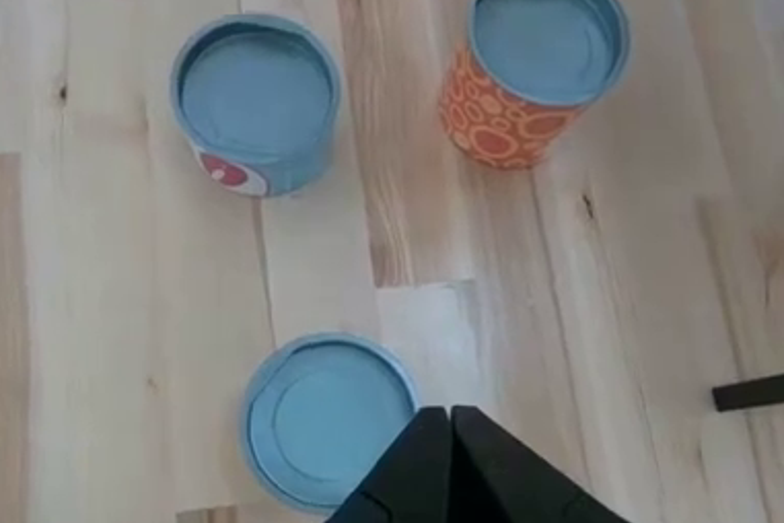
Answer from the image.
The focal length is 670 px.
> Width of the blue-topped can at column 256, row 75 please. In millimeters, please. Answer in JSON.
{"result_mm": 64}
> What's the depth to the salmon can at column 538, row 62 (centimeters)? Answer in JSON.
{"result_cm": 25.7}
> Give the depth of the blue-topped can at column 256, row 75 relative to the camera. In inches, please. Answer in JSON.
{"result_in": 10.5}
